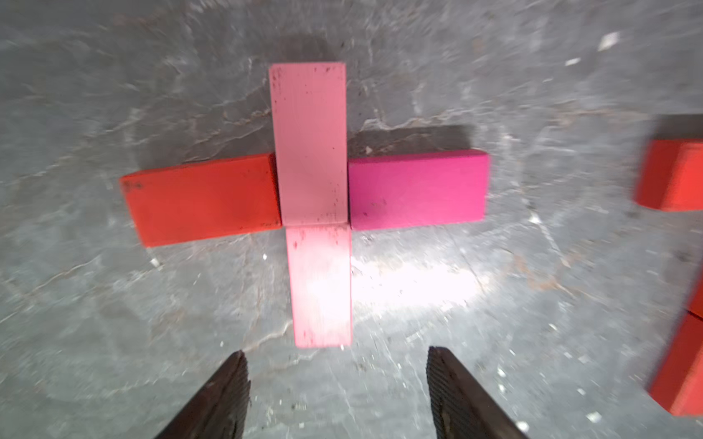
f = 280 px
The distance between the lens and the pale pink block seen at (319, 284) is 0.130 m.
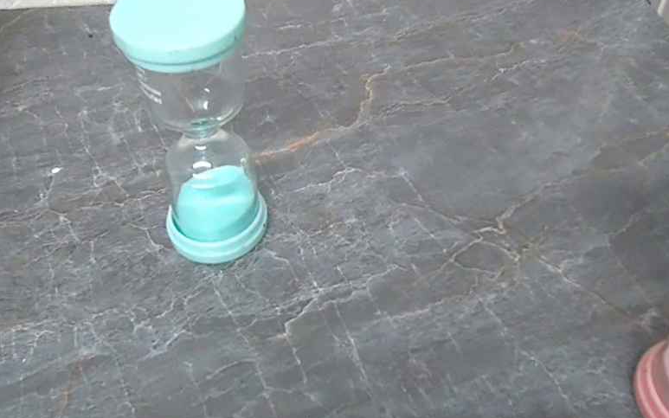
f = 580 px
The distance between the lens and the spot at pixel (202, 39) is 0.182 m.
